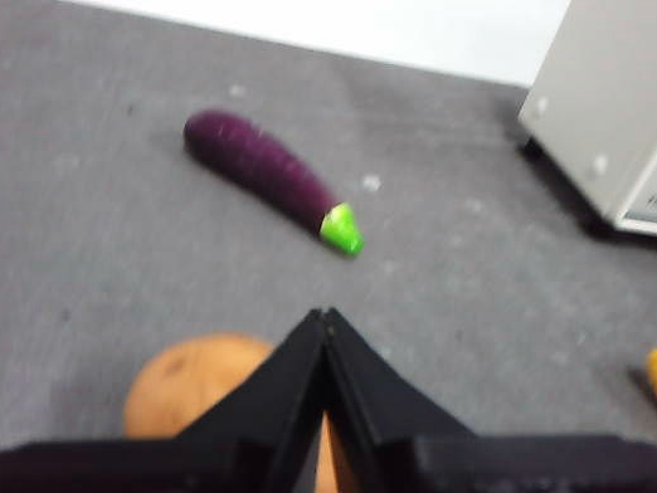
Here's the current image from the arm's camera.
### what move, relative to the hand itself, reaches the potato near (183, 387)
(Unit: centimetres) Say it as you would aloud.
Five centimetres to the left / six centimetres down / seven centimetres forward

